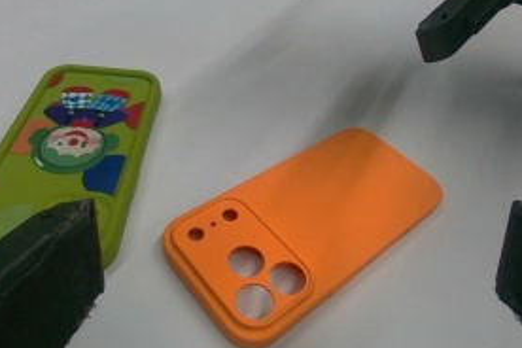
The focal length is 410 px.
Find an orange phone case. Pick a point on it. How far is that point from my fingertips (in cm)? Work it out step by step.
Where the fingertips would meet: pixel (297, 214), depth ~ 11.4 cm
Orange phone case: pixel (297, 233), depth ~ 20.6 cm
Forward = object depth - fingertip depth = 20.6 - 11.4 = 9.2 cm
Right of the fingertips ~ 0.8 cm
Down from the fingertips ~ 1.6 cm
Straight-line distance = sqrt(forward**2 + right**2 + down**2) = sqrt(9.2**2 + 0.8**2 + 1.6**2) = 9.4 cm
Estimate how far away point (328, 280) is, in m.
0.190
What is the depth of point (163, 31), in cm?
34.7
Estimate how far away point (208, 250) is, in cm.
19.1
